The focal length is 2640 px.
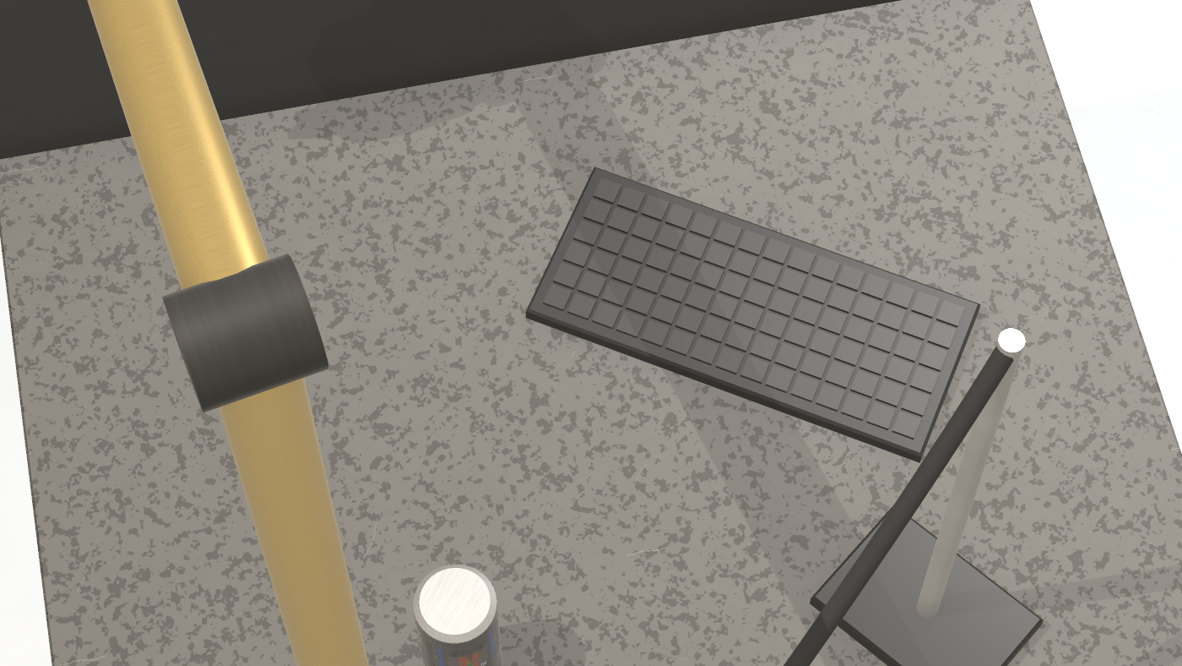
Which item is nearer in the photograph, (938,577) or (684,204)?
(938,577)

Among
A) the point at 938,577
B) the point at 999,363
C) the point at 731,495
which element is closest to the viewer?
the point at 999,363

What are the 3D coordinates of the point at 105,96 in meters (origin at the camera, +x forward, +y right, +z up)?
(1.926, -0.354, 0.172)

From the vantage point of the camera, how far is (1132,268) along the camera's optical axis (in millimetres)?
2909

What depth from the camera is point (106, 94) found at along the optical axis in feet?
6.311

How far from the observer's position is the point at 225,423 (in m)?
1.193

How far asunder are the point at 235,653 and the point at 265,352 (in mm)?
729

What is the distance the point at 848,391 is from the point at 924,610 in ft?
0.574

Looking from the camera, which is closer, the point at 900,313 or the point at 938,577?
the point at 938,577

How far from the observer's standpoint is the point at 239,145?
1.976 metres

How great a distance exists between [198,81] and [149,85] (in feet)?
0.077

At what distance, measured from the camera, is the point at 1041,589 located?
1.817 metres

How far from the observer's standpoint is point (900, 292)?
6.236 ft

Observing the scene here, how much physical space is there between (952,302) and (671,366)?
20.9cm

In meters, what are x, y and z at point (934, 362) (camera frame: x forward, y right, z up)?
(1.876, 0.244, -0.021)

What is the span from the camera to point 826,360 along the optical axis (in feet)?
6.157

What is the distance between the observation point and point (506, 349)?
6.233ft

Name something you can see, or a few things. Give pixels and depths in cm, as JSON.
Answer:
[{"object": "keyboard", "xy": [755, 313], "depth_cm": 189.4}]
